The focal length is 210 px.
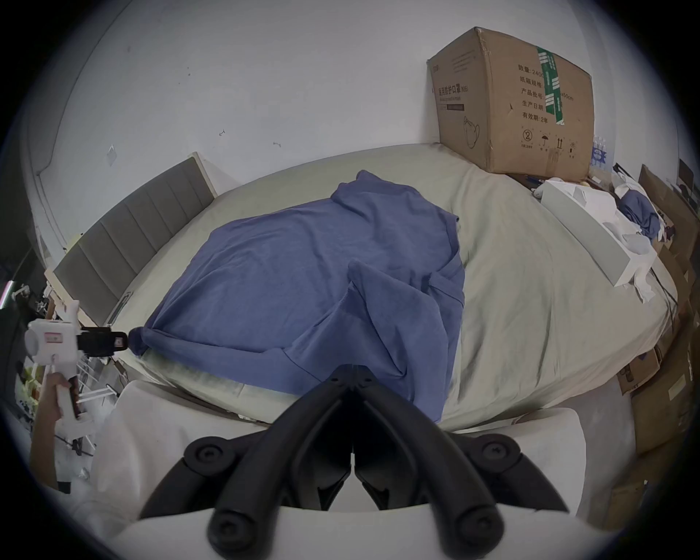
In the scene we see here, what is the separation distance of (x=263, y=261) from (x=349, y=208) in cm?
21.4

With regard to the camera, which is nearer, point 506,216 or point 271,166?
point 506,216

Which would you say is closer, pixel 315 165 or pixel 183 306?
pixel 183 306

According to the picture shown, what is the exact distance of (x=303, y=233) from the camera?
41.7cm

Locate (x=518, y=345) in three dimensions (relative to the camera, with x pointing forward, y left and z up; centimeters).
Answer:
(16.6, -17.9, -6.9)

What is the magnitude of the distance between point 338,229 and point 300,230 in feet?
0.293

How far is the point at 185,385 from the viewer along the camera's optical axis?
8.59 inches

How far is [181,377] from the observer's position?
227 mm

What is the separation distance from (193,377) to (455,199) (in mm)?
586

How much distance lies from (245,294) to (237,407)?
18.2 centimetres

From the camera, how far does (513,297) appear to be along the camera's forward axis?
0.675 ft

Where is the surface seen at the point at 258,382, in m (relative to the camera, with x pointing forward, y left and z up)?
(0.201, 0.102, -0.115)

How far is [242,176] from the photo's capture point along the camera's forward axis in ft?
3.799

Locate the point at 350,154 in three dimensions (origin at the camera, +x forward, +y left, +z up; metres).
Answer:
(0.966, -0.007, 0.663)

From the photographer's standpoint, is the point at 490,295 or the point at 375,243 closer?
the point at 490,295

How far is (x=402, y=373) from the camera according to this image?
0.551 feet

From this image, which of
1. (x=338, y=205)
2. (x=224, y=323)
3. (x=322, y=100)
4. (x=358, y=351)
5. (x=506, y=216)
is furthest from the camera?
(x=322, y=100)

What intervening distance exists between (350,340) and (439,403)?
10.3cm

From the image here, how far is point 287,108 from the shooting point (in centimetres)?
86.6

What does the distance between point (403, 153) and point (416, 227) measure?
2.103 ft

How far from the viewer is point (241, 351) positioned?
226 mm

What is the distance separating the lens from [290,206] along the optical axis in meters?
0.561

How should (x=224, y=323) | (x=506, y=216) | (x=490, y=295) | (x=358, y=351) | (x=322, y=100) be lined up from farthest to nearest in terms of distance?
1. (x=322, y=100)
2. (x=506, y=216)
3. (x=224, y=323)
4. (x=490, y=295)
5. (x=358, y=351)
